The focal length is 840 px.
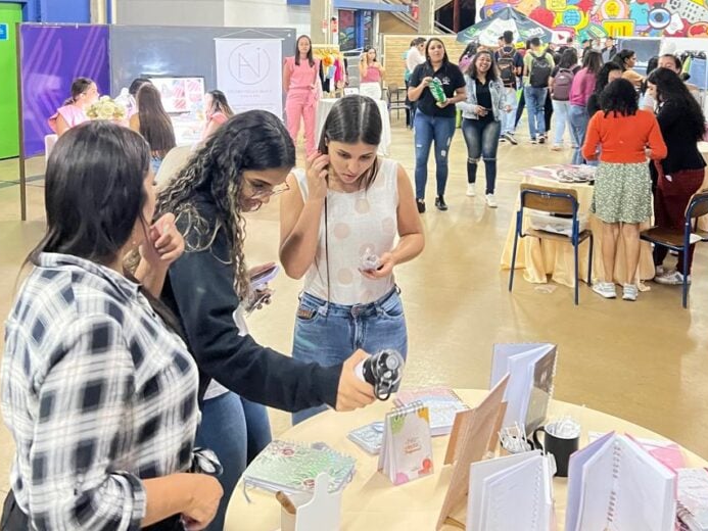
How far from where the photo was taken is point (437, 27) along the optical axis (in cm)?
2579

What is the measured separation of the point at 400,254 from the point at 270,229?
15.4 feet

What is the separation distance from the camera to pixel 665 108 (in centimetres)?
547

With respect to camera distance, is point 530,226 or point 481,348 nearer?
point 481,348

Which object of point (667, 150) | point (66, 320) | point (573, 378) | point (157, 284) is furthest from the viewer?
point (667, 150)

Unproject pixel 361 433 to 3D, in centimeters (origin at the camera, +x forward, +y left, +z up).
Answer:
(211, -2, -42)

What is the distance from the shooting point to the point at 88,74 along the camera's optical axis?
7.52 metres

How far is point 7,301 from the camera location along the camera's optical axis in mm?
5230

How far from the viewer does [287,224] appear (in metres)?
2.56

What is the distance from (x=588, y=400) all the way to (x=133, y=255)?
276 cm

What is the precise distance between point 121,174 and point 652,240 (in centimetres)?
475

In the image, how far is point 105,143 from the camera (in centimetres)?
130

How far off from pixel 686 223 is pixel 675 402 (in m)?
1.61

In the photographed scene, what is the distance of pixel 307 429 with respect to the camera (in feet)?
7.03

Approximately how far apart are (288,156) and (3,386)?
86 cm

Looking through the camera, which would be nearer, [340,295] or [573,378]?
[340,295]

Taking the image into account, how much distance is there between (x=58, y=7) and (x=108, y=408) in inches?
428

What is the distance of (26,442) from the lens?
4.01 feet

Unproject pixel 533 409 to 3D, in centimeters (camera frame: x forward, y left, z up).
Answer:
(204, -44, -35)

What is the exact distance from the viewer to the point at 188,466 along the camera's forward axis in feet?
4.63

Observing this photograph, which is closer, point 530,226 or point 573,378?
point 573,378

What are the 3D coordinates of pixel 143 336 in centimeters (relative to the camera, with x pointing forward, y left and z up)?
(125, 31, -11)

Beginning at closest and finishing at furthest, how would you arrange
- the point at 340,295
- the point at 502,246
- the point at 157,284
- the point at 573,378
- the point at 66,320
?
the point at 66,320
the point at 157,284
the point at 340,295
the point at 573,378
the point at 502,246
